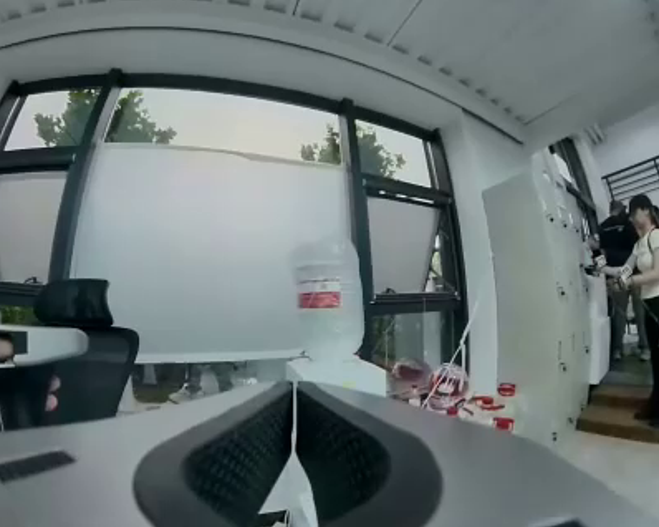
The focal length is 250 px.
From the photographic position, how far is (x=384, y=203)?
5.882 feet

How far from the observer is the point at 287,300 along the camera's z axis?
1.381 m

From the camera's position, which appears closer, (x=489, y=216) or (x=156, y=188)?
(x=156, y=188)

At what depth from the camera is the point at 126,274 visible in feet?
3.433

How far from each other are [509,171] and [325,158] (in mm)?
1710

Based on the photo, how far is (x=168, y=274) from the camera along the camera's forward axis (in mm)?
1137

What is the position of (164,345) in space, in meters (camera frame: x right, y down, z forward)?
(-0.839, 0.435, 1.091)

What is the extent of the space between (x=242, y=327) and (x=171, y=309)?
0.391 metres

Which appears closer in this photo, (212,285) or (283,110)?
(212,285)

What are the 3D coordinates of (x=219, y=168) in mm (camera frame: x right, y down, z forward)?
(-639, -565, 1319)

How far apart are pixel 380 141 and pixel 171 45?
5.388ft

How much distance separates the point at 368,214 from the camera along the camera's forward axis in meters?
1.717

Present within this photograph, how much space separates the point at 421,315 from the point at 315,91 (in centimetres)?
186.7

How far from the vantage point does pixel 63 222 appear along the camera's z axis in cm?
85.8

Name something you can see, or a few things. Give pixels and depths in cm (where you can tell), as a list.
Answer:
- water dispenser [335, 372]
- bottle [323, 289]: 85.1 cm

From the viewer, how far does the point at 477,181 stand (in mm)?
1730

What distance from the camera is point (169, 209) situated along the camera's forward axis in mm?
1173

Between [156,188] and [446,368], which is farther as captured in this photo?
[446,368]
